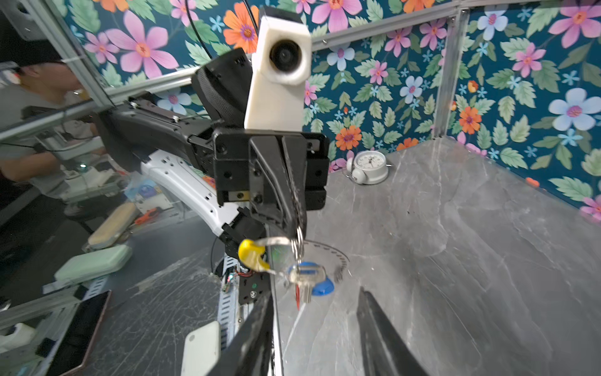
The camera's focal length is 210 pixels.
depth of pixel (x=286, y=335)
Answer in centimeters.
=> ~40.6 centimetres.
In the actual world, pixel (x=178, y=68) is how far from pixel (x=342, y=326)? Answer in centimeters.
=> ~70.0 centimetres.
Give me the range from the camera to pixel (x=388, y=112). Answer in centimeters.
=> ~79.0 centimetres.
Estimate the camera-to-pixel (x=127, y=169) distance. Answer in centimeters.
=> ~38.8 centimetres.
